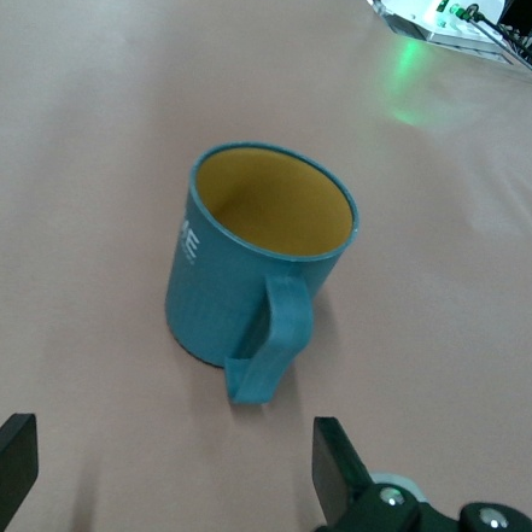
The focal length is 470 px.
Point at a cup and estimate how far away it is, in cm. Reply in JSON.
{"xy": [251, 259], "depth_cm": 19.2}
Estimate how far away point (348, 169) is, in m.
0.428
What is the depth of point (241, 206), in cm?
26.3
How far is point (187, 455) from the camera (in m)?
0.216
